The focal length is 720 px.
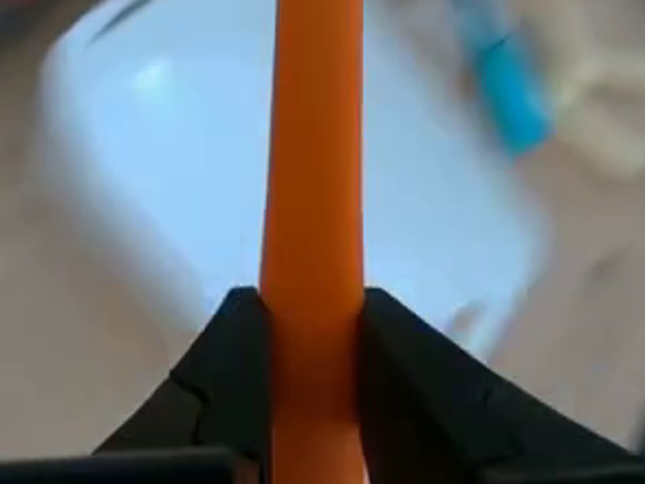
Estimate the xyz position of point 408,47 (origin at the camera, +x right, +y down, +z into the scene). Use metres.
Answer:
(0.050, -0.116, 0.423)

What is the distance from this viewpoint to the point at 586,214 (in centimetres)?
49.0

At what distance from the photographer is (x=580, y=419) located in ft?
1.471

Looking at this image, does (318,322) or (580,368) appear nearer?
(318,322)

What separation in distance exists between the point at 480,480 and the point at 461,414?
0.036 ft

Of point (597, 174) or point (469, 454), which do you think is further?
point (597, 174)

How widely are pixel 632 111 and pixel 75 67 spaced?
451 millimetres

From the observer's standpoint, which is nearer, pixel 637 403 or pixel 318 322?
pixel 318 322

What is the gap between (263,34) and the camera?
1.124 ft

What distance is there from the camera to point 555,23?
513mm

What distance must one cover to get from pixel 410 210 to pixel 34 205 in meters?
0.177

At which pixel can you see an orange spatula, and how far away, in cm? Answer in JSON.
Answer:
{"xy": [320, 73], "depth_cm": 9.3}

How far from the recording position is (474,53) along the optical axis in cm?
45.6

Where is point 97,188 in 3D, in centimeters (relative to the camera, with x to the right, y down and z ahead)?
(-7.7, -1.8, 23.8)

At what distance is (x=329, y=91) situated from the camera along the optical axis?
3.66 inches

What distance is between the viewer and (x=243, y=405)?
0.229 feet

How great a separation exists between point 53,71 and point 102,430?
147 mm

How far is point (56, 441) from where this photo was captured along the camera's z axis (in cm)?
27.4
